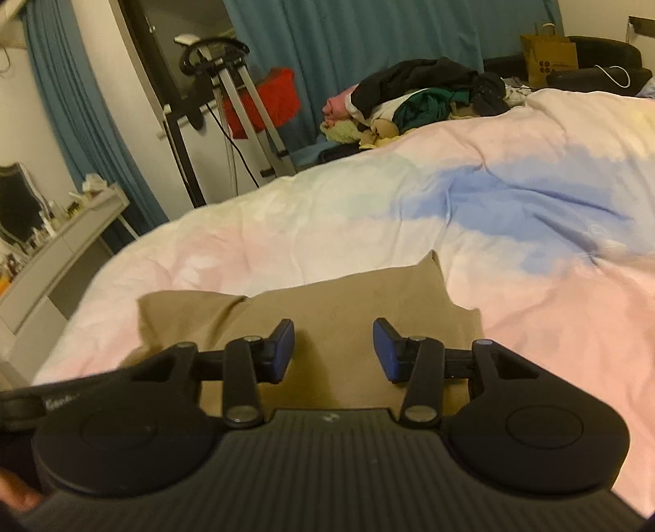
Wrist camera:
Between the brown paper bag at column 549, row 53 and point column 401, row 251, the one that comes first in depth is point column 401, row 251.
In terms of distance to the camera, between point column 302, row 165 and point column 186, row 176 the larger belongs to point column 302, row 165.
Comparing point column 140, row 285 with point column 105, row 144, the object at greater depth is point column 105, row 144.
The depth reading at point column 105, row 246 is 61.4 inches.
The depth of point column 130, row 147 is 58.9 inches.
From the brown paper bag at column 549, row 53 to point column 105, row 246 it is 108.0 inches.
